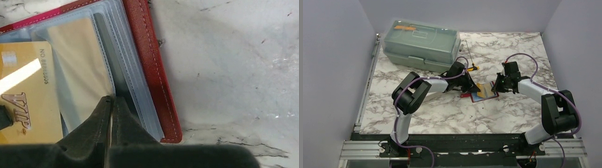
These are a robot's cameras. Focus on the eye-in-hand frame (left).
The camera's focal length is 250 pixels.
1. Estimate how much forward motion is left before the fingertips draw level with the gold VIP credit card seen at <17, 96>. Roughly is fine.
approximately 1 cm
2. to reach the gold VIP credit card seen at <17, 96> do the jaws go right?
no
